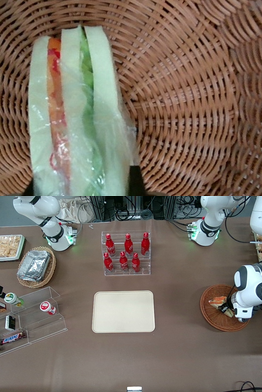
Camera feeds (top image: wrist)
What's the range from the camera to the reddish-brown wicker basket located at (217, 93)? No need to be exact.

about 189 mm

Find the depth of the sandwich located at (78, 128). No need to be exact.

about 136 mm

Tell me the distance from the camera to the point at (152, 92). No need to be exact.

about 192 mm

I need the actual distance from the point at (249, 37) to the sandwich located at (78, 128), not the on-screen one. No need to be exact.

about 112 mm

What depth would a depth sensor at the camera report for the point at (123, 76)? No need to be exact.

about 190 mm

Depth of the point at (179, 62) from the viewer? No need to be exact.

about 184 mm

